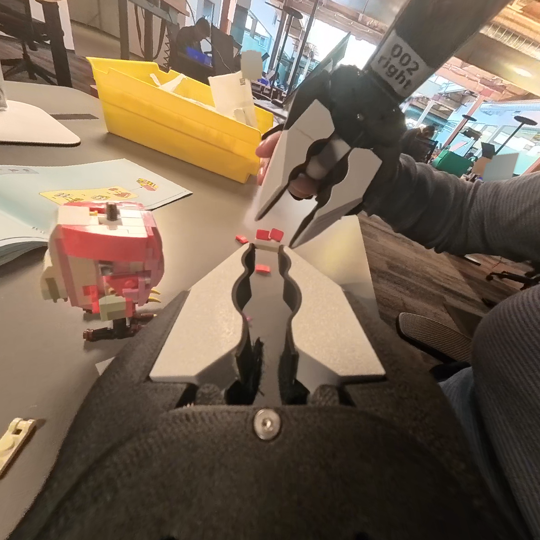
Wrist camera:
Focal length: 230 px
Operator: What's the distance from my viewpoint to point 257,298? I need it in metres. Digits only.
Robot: 0.233
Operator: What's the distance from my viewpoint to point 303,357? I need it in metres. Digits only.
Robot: 0.069
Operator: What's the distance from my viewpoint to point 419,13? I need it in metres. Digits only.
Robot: 0.136
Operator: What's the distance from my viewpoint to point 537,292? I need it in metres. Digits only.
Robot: 0.220
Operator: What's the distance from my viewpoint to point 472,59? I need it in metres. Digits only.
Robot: 4.214
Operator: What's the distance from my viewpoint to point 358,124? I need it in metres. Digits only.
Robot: 0.172
